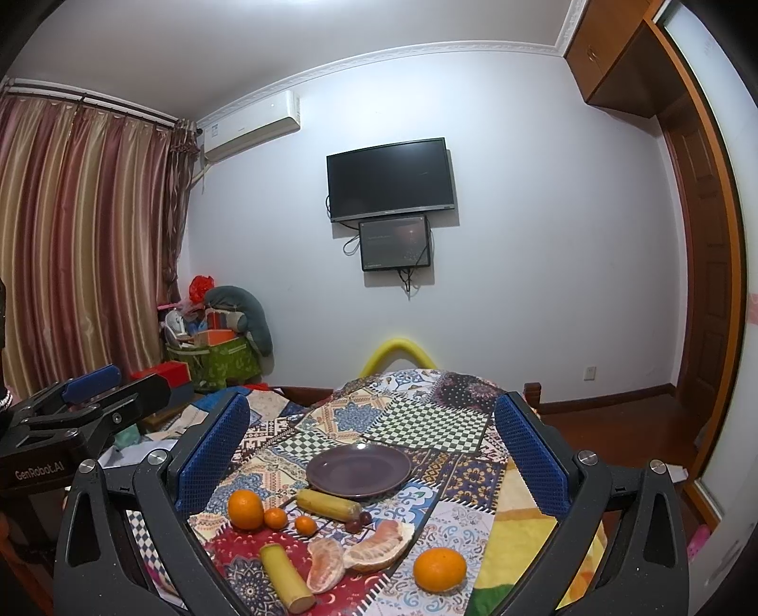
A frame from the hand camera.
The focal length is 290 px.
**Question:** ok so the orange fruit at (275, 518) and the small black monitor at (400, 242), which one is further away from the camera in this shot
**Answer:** the small black monitor

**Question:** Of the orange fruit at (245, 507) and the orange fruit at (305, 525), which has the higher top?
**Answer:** the orange fruit at (245, 507)

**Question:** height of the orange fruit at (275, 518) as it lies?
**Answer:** 2 centimeters

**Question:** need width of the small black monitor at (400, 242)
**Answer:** 38 centimeters

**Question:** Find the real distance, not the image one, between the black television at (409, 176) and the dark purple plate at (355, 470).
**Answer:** 148 centimeters

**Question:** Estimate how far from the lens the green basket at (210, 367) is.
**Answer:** 158 centimeters

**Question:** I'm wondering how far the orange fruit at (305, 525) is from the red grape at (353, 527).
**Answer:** 7 centimeters

